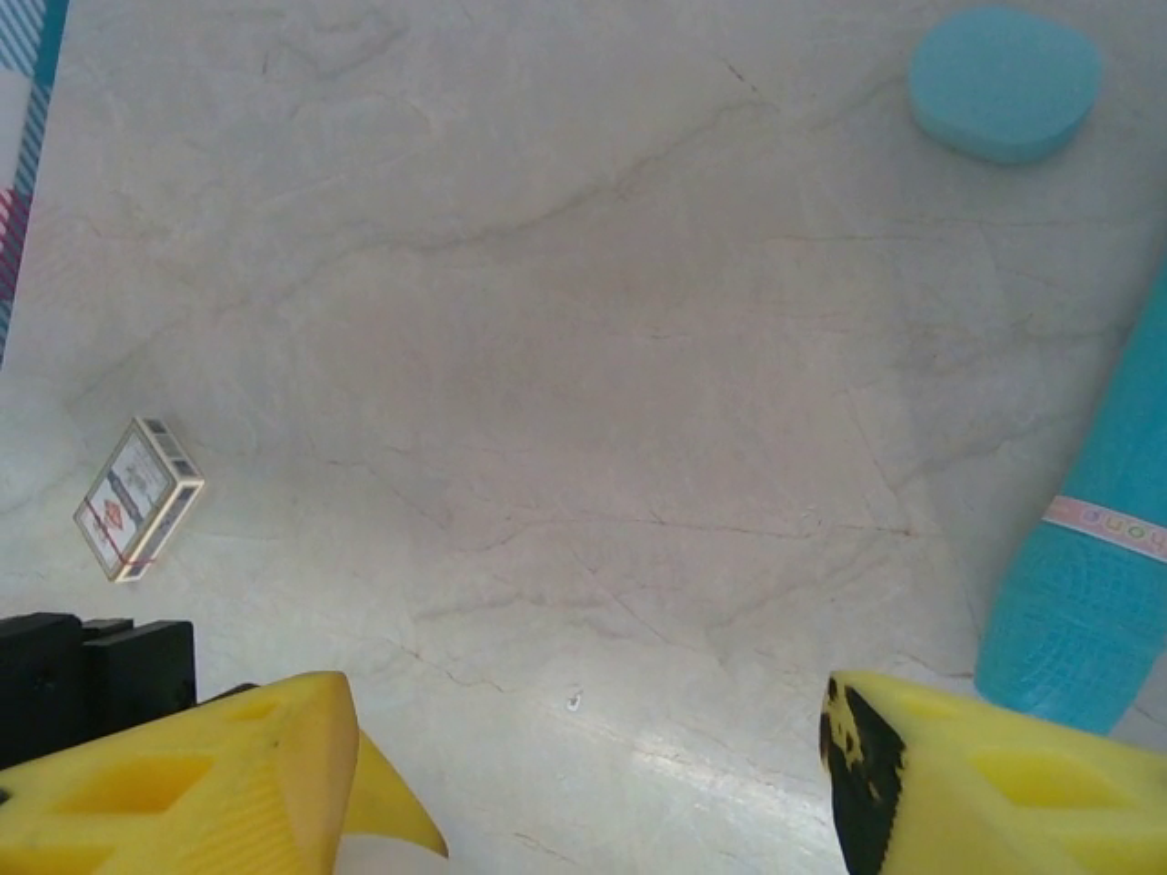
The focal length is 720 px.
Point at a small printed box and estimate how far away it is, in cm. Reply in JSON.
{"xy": [137, 496], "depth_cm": 43.2}
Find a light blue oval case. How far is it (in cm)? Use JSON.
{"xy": [1001, 82], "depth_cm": 23.9}
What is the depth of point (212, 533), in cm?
42.9
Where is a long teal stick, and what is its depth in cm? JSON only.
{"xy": [1094, 586], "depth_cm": 20.7}
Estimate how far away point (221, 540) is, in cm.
42.6
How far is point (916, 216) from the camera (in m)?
0.27
